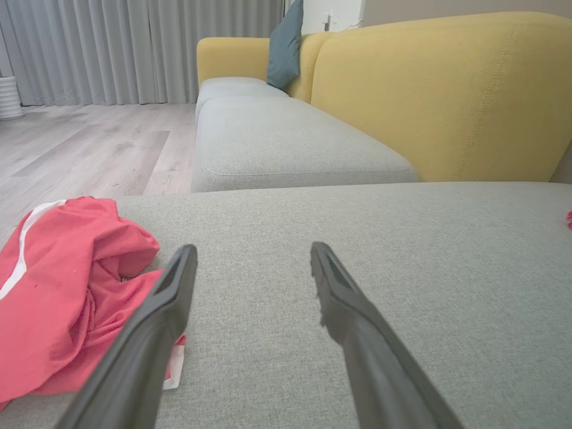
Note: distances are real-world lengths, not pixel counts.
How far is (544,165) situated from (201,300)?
0.882 metres

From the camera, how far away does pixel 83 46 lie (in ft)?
9.687

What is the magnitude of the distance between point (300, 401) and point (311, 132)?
29.37 inches

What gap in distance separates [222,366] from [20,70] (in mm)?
4328

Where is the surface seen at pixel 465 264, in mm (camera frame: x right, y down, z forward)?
(187, 53, 323)

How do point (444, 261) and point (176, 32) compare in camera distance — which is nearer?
point (444, 261)

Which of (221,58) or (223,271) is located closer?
(223,271)

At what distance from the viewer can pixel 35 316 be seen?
0.187 meters

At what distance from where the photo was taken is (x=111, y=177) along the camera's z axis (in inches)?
55.20

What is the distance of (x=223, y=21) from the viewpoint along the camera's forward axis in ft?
10.667

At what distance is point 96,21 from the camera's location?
113.91 inches

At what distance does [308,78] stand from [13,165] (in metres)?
1.749

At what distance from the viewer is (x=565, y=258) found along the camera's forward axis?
1.144 ft

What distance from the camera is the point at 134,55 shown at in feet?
10.243

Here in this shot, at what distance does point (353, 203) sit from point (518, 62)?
0.494 m

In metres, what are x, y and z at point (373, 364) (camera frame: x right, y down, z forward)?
(0.019, 0.032, 0.063)

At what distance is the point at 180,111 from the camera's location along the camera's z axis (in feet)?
9.882

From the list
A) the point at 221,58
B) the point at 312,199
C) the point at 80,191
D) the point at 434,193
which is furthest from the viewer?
the point at 221,58

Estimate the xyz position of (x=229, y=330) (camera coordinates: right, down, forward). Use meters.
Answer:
(-0.045, 0.094, 0.229)

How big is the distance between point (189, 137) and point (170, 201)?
188.9cm

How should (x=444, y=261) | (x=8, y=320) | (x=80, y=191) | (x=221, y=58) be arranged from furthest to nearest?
1. (x=221, y=58)
2. (x=80, y=191)
3. (x=444, y=261)
4. (x=8, y=320)

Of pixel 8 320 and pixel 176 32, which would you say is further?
pixel 176 32

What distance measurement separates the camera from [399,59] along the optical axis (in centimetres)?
90.0
